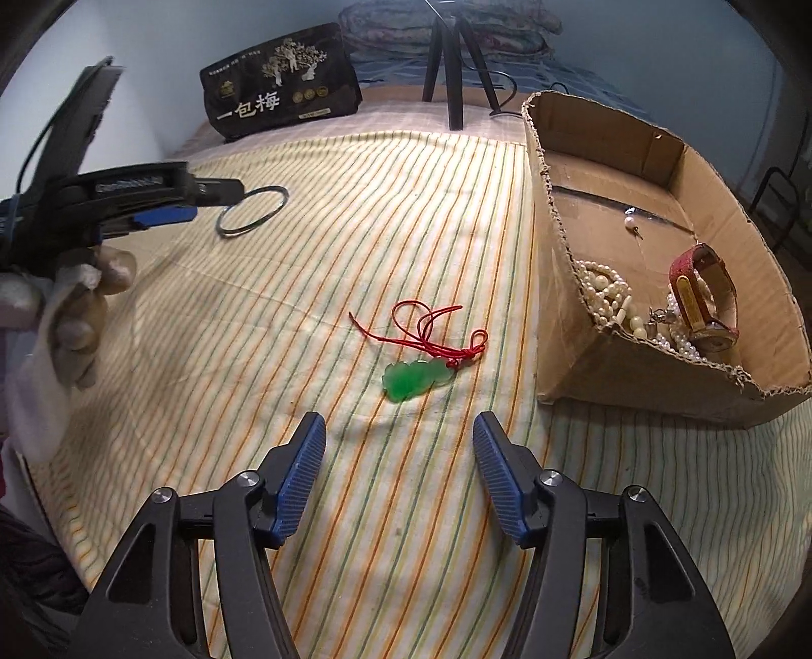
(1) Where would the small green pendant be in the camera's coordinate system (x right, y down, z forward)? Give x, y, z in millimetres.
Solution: (2, 19, 137)
